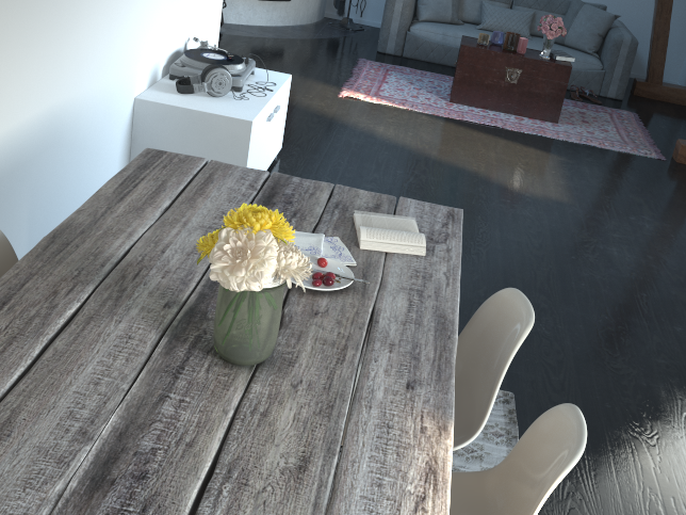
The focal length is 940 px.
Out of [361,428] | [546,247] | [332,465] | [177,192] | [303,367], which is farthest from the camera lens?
[546,247]

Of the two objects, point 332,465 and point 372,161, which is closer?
point 332,465

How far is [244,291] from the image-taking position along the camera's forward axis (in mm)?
2035

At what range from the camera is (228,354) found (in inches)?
83.0

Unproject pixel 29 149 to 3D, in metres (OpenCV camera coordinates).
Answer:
(-1.19, -0.41, 3.63)

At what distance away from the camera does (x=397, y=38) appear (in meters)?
8.98

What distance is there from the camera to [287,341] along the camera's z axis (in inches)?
89.5

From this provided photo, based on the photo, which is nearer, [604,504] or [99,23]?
[604,504]

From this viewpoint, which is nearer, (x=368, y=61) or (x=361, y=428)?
(x=361, y=428)

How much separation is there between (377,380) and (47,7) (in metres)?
2.15

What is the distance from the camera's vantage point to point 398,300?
8.41 ft

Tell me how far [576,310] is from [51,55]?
2612 mm

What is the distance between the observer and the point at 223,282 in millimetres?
1970

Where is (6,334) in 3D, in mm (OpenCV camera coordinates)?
(-734, 167, 2116)

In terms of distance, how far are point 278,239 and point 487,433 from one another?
1692 mm

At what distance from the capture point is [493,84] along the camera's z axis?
7668 millimetres

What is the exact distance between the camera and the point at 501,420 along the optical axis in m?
3.53

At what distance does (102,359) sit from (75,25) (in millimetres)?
2153

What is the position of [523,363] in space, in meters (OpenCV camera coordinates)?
(0.76, 0.45, 3.97)

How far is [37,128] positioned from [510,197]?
3115 millimetres

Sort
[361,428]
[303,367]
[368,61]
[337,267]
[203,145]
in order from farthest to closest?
[368,61] > [203,145] > [337,267] > [303,367] > [361,428]

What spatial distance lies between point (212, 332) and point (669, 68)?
29.2ft

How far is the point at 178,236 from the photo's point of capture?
2.71 meters
